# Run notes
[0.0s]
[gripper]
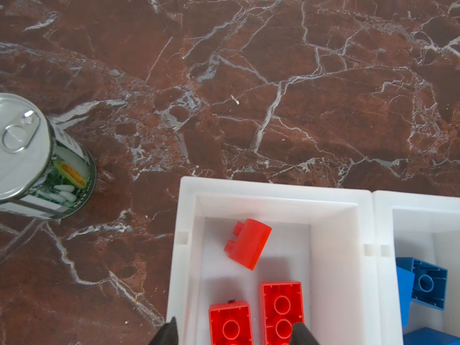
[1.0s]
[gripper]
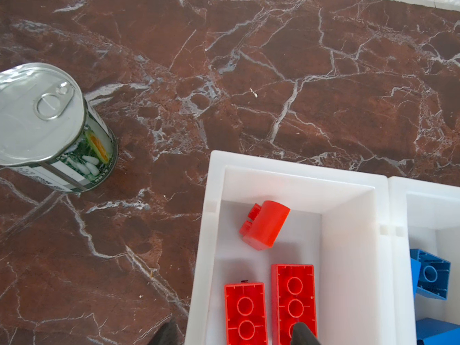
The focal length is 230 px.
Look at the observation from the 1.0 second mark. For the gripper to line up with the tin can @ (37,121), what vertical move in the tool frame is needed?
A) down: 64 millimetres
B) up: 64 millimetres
B
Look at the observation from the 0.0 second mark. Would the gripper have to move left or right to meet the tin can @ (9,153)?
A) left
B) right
A
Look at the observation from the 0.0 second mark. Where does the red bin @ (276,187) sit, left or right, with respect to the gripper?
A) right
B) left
A
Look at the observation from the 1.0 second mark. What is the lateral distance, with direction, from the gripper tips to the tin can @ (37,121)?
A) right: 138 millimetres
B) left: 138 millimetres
B
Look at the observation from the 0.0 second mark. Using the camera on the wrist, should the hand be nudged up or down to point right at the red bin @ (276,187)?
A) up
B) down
A
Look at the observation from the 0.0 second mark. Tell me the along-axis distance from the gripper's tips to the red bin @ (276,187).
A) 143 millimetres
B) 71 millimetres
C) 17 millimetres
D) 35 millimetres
B
